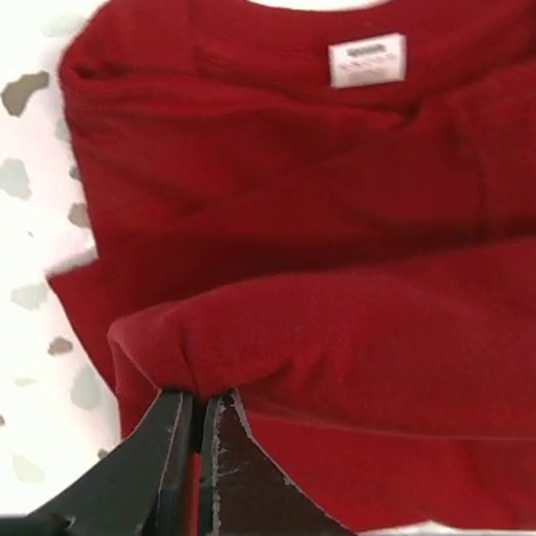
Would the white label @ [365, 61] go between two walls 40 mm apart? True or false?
true
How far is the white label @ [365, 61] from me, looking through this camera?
approx. 23.0 cm
